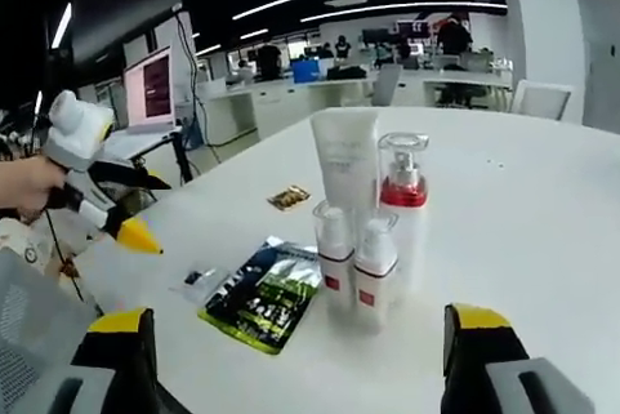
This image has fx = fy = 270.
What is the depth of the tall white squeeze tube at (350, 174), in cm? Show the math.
Real size ≈ 4.8 cm
Edges: (322, 174), (377, 174)
Size in pixels = 377 - 322 = 55 px
Depth = focal length * real size / size in pixels = 270 * 4.8 / 55 = 23.6 cm
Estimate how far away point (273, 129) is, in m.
3.118
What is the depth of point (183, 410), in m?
0.169
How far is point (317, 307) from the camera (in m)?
0.268
